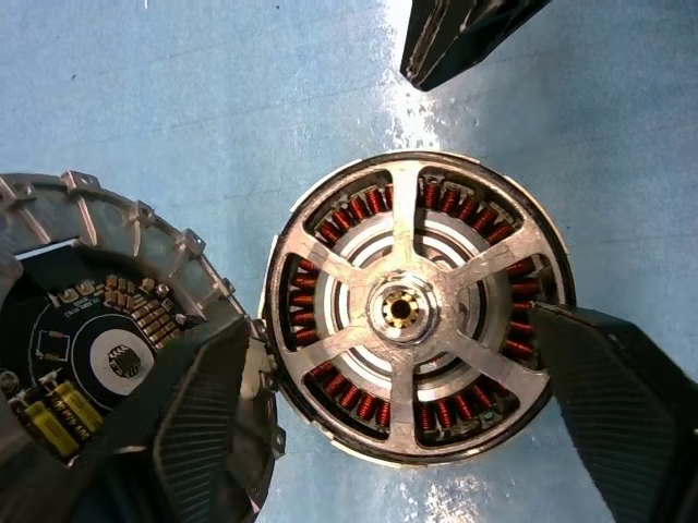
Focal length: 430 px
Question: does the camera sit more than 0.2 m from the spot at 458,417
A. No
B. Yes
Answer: A.

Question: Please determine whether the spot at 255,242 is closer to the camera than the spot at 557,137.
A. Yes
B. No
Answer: B.

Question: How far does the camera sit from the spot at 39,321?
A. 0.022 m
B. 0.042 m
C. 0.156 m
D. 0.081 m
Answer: D.

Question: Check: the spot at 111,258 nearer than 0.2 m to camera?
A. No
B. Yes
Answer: B.

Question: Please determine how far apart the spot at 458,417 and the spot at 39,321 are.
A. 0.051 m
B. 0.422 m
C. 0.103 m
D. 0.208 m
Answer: C.

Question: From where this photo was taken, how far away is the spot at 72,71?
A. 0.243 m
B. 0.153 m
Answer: A.

